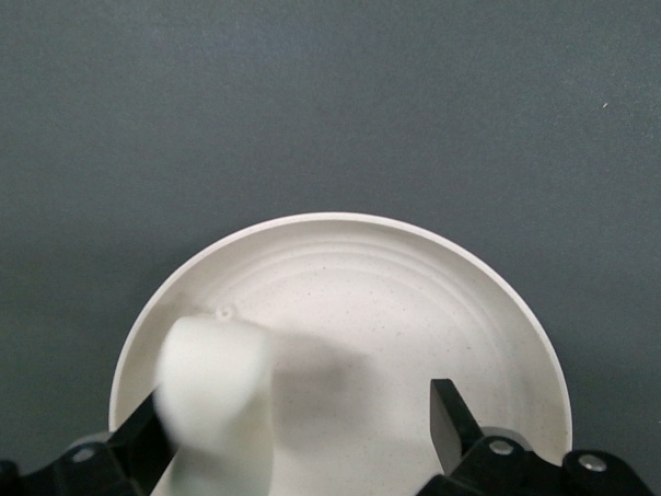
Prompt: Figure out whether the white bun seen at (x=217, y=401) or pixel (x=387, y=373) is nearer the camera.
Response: the white bun seen at (x=217, y=401)

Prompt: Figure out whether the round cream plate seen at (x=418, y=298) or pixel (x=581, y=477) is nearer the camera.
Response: pixel (x=581, y=477)

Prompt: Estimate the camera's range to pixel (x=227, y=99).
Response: about 7.7 in

